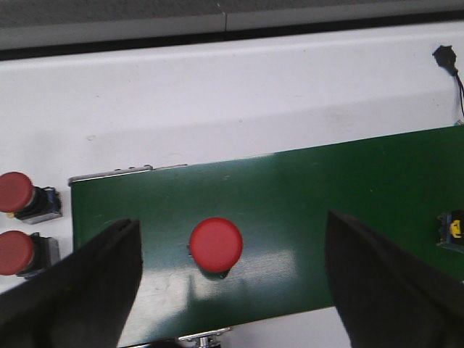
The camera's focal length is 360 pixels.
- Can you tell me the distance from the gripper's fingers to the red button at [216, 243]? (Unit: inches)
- About 6.0 inches.
